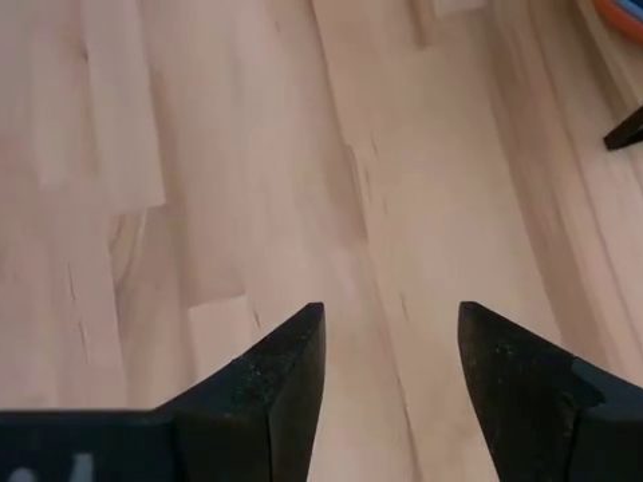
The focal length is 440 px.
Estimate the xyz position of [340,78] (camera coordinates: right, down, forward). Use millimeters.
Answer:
(16, -127, 338)

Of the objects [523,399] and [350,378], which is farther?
[350,378]

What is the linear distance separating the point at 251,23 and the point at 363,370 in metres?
0.285

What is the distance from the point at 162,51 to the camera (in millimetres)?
359

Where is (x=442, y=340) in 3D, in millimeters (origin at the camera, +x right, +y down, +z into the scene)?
(84, 69, 293)

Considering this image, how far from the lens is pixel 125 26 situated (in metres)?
0.367

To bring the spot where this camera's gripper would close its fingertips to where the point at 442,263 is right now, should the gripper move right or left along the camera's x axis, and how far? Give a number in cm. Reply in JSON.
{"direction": "right", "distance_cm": 6.7}

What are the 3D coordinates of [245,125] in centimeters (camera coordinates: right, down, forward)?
(-5.7, -8.9, 33.9)

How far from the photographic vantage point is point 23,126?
14.08 inches

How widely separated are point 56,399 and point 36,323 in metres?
0.056

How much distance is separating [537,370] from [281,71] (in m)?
0.324

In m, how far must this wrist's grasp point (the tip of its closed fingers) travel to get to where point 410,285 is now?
0.200

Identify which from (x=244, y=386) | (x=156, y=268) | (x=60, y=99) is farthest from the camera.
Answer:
(x=60, y=99)

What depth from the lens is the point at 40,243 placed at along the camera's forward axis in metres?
0.337

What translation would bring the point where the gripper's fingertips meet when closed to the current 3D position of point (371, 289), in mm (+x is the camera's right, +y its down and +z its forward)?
(16, 15, 197)

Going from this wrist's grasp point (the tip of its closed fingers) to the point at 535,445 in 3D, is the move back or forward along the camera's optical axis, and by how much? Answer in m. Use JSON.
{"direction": "back", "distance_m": 0.040}

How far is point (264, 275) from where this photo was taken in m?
0.315

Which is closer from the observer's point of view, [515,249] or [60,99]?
[515,249]

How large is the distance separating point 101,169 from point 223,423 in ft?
1.129

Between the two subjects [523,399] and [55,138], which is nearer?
[523,399]

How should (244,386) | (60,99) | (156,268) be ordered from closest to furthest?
(244,386), (156,268), (60,99)

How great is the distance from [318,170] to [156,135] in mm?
129

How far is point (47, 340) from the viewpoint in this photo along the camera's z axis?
323 millimetres

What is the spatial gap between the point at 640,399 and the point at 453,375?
0.802 feet

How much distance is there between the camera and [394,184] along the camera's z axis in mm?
317

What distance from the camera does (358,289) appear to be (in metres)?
0.306

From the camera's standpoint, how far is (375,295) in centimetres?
30.4
